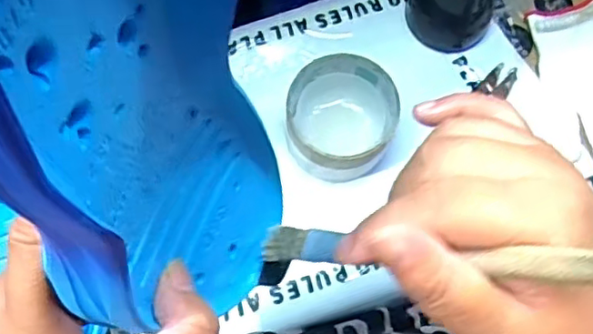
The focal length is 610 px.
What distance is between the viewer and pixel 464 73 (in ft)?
1.652

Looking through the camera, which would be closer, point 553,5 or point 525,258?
point 525,258

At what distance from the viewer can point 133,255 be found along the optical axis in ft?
0.645

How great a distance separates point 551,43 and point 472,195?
36.0cm

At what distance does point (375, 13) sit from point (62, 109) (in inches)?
16.83

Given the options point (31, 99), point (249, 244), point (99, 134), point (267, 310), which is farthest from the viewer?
point (267, 310)

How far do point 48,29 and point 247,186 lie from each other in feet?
0.517

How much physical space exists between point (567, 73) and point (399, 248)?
375mm

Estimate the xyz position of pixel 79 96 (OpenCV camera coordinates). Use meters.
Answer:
(-0.047, -0.015, 0.131)

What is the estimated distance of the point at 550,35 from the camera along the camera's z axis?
508 millimetres

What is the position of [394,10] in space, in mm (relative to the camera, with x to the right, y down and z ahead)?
(84, -134, 518)

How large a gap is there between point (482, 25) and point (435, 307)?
35.5 centimetres

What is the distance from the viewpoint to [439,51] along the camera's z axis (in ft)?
1.668

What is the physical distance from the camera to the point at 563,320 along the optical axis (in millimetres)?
199

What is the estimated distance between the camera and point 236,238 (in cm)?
27.2

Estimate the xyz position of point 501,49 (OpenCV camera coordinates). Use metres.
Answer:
(0.174, -0.100, 0.513)

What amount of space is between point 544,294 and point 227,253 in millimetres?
132

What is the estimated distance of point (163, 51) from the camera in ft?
0.520

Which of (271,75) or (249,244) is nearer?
(249,244)

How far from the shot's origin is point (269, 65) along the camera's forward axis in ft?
1.646

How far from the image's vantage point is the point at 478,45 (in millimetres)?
514

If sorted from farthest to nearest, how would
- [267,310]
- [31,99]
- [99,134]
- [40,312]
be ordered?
[267,310] > [40,312] > [99,134] > [31,99]

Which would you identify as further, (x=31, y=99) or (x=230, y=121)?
(x=230, y=121)
